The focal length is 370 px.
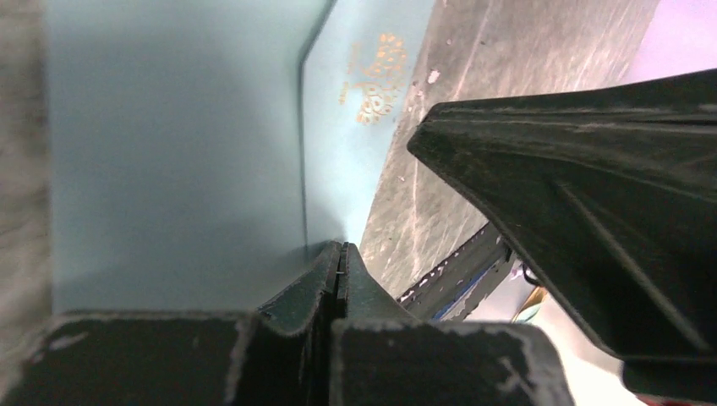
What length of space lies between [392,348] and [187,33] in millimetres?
79

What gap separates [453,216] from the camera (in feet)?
0.79

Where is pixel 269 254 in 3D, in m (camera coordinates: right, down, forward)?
(-0.030, 0.017, 0.126)

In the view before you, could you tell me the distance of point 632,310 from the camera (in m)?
0.09

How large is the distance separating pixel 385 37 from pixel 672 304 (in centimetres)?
10.9

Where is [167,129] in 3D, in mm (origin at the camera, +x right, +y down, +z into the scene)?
(-44, -17, 84)

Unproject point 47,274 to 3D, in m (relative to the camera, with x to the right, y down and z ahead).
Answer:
(-0.067, 0.015, 0.079)

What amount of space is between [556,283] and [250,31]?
101mm

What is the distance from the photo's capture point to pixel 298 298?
8.7 centimetres

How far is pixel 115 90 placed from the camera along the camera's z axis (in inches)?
2.89

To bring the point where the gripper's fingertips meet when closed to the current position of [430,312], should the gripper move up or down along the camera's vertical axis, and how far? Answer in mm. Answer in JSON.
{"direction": "down", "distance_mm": 66}

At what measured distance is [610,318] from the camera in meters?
0.09

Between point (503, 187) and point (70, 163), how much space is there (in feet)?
0.31

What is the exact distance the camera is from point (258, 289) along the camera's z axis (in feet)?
0.42

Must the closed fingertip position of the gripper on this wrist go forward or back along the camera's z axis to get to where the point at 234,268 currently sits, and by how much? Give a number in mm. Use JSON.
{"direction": "back", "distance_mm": 32}

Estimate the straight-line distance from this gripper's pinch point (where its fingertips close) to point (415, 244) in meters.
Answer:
0.08

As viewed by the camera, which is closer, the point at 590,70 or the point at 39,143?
the point at 39,143

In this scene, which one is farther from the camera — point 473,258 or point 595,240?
point 473,258

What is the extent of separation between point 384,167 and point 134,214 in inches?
3.84

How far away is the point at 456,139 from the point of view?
0.285 feet

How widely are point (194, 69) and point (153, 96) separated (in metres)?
0.01

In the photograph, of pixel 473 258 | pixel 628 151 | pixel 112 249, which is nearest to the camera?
pixel 628 151

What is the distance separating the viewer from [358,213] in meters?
0.16

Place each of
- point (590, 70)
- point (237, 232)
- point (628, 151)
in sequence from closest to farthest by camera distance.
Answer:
point (628, 151) → point (237, 232) → point (590, 70)

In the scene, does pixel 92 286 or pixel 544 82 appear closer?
pixel 92 286

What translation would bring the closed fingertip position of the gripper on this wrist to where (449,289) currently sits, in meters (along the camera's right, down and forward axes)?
(0.081, 0.051, 0.148)

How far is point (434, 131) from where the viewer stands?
90mm
